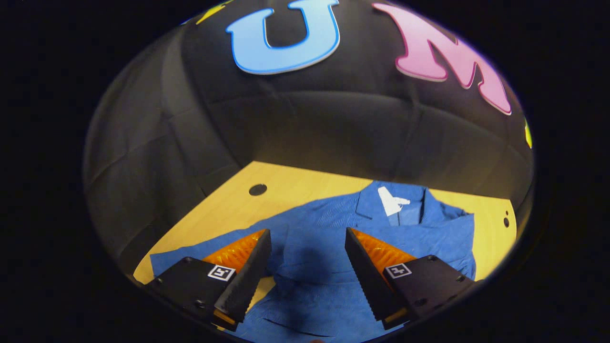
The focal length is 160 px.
(1) Work out how far pixel (285, 95) is from the camera's viewpoint. Measure in centimeters.
Solution: ~33.0 centimetres
(2) Camera distance of pixel (416, 240) (centimeters)?
Solution: ~20.9 centimetres
(3) For this image, determine the depth of pixel (340, 191). Measure in centimeters.
Solution: ~37.8 centimetres
(4) Need depth of pixel (264, 255) from the camera. Measure in centimeters.
Solution: ~11.8 centimetres
